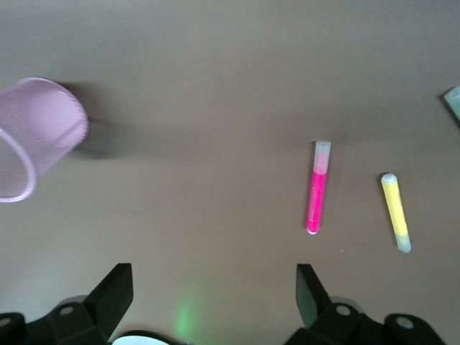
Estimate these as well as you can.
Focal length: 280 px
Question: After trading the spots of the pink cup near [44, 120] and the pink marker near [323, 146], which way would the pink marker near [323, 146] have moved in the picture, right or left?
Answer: Left.

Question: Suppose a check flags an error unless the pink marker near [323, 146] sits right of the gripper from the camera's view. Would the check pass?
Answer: Yes.

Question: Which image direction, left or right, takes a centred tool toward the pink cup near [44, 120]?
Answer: Left.

